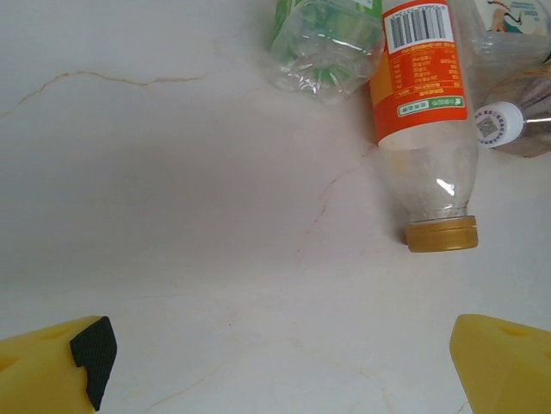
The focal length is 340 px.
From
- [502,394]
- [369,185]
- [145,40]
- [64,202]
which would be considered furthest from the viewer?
[369,185]

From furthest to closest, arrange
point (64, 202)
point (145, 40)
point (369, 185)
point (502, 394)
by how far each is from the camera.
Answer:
point (369, 185)
point (145, 40)
point (64, 202)
point (502, 394)

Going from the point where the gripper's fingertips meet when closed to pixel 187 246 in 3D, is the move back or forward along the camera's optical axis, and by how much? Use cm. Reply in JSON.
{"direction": "forward", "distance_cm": 7.9}

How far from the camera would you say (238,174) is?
0.627 ft

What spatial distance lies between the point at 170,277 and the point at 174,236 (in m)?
0.020

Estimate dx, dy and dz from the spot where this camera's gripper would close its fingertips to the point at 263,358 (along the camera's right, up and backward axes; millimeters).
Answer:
(-8, -43, -80)

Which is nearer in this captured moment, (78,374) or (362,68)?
(78,374)

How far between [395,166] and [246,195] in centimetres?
9.4

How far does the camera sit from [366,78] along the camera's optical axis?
196 mm

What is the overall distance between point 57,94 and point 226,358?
0.154 meters

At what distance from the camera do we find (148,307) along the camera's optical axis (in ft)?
0.522

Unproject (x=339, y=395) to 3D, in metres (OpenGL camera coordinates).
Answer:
(0.035, -0.103, -0.184)

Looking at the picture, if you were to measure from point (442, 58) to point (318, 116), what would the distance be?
0.256 ft

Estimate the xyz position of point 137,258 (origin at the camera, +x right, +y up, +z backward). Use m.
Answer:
(-0.067, -0.025, -0.162)

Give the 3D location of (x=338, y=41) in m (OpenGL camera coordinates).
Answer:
(0.032, 0.084, -0.171)

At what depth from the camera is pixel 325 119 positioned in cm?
22.3

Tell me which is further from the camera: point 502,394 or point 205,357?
point 205,357

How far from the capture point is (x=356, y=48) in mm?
175

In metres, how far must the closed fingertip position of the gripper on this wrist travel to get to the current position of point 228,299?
0.085

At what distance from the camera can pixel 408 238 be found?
0.209 m

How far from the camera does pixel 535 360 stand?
66 millimetres

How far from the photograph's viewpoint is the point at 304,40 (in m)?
0.177

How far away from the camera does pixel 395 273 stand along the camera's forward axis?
0.710ft

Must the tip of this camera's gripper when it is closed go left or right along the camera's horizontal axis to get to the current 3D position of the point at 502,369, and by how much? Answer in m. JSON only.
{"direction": "right", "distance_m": 0.048}

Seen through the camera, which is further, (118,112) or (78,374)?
(118,112)

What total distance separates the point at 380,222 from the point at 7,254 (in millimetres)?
199

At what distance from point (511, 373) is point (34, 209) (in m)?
0.181
